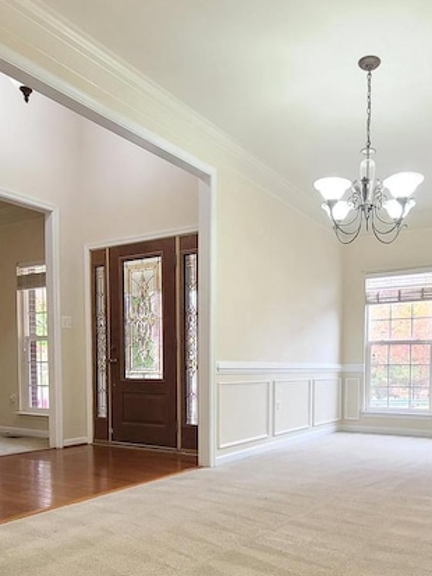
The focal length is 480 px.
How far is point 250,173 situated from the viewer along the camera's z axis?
5015mm

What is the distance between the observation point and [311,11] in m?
2.97

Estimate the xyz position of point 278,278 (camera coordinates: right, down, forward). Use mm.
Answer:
(710, -56, 5277)

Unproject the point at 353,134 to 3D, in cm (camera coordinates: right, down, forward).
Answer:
(124, -128, 437)

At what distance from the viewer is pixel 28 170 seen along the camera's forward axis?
576cm

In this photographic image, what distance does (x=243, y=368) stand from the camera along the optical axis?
4.54 metres

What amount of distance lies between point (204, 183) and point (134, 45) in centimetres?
128

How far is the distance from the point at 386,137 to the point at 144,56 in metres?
2.14

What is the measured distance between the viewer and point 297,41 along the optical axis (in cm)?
323

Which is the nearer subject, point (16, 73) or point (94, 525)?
point (94, 525)

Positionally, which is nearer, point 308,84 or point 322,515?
point 322,515

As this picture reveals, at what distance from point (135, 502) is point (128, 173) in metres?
3.92

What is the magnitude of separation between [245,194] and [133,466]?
281 cm

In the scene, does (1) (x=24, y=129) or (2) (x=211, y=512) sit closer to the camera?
(2) (x=211, y=512)

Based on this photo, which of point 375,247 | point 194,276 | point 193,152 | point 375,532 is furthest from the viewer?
point 375,247

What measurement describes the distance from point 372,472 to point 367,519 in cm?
131

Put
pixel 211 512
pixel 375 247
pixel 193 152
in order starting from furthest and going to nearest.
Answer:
1. pixel 375 247
2. pixel 193 152
3. pixel 211 512

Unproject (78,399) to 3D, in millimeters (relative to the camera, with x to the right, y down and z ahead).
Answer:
(-1580, 1380, 5780)

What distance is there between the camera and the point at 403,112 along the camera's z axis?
3.94 meters

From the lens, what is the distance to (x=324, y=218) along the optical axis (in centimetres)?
622

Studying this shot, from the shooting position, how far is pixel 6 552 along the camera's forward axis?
2.23 meters

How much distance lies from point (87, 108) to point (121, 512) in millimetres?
2544

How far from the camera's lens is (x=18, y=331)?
6747mm
